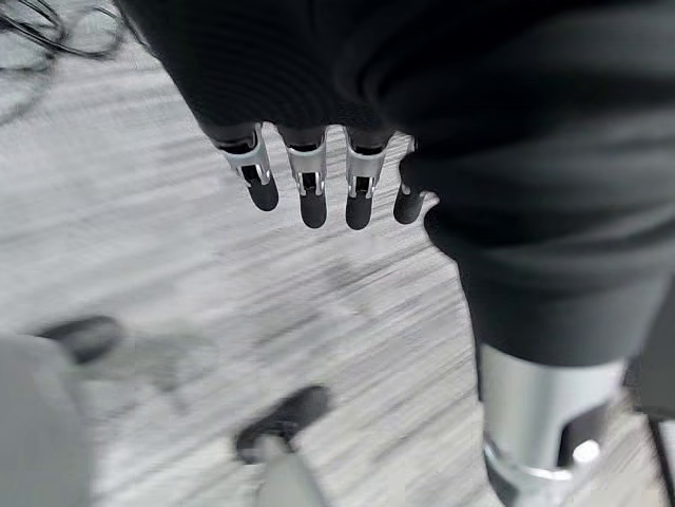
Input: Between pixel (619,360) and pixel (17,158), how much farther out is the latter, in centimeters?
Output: 39.1
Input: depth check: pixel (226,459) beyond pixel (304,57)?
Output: Yes.
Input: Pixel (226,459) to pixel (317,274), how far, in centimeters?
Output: 34.6
